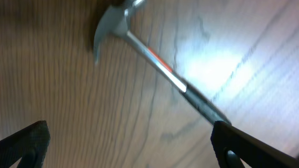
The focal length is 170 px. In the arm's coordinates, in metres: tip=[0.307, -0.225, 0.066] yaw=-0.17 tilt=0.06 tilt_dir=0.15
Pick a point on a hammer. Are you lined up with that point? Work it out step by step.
Hammer: at (157, 63)
Spot straight below the gripper: (124, 75)
Error right in the image ≈ 0.030 m
Error up in the image ≈ 0.014 m
Image right, in the arm's axes = (cos(yaw), sin(yaw)) = (cos(-0.17), sin(-0.17)) = (0.986, -0.169)
Image up, in the arm's axes = (-sin(yaw), cos(yaw)) = (0.169, 0.986)
Move = error right × image right + error up × image up = 0.030 × (0.986, -0.169) + 0.014 × (0.169, 0.986) = (0.032, 0.009) m
Goal = tip + move = (0.307, -0.225) + (0.032, 0.009) = (0.339, -0.216) m
Distance to move = √(0.032² + 0.009²) = 0.033 m
Lined up (within 0.02 m)? 0.033 ≥ 0.02, so no
